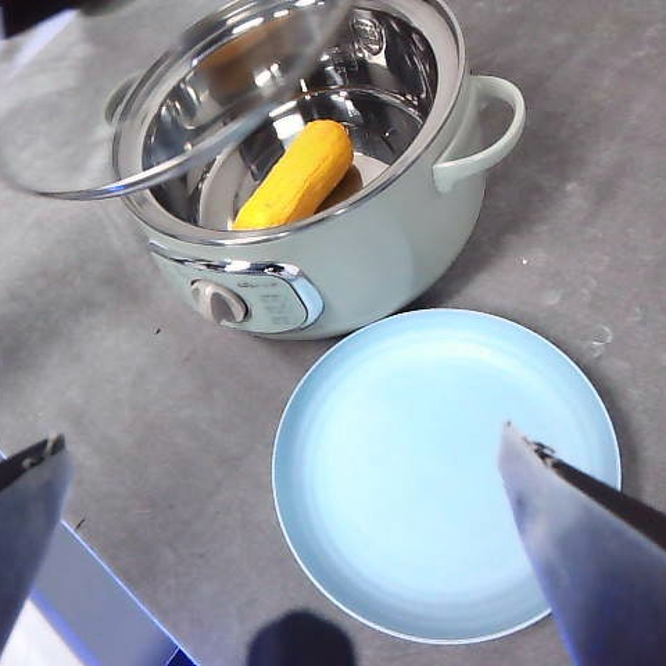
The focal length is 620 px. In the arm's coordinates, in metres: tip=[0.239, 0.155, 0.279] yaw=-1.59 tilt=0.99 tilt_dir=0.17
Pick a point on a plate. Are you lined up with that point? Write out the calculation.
Plate: pixel (393, 505)
Going straight down, the gripper lands at: (414, 633)
Offset right in the image: about -0.006 m
Offset up in the image: about 0.072 m
Image right, in the arm's axes = (cos(yaw), sin(yaw)) = (cos(-1.59), sin(-1.59)) = (-0.019, -1.000)
Image up, in the arm's axes = (-sin(yaw), cos(yaw)) = (1.000, -0.019)
Move = offset right * image right + offset up * image up = -0.006 * (-0.019, -1.000) + 0.072 * (1.000, -0.019) = (0.072, 0.005) m
New position = tip + move = (0.239, 0.155) + (0.072, 0.005) = (0.311, 0.160) m
Length of the move = sqrt(0.072^2 + 0.005^2) = 0.072 m
Lined up (within 0.02 m)? 0.072 >= 0.02, so no
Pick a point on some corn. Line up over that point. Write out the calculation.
Corn: pixel (318, 158)
Going straight down, the gripper lands at: (414, 633)
Offset right in the image: about -0.029 m
Offset up in the image: about 0.289 m
Image right, in the arm's axes = (cos(yaw), sin(yaw)) = (cos(-1.59), sin(-1.59)) = (-0.019, -1.000)
Image up, in the arm's axes = (-sin(yaw), cos(yaw)) = (1.000, -0.019)
Move = offset right * image right + offset up * image up = -0.029 * (-0.019, -1.000) + 0.289 * (1.000, -0.019) = (0.290, 0.024) m
New position = tip + move = (0.239, 0.155) + (0.290, 0.024) = (0.529, 0.179) m
Length of the move = sqrt(0.290^2 + 0.024^2) = 0.291 m
Lined up already (within 0.02 m)? 0.291 >= 0.02, so no
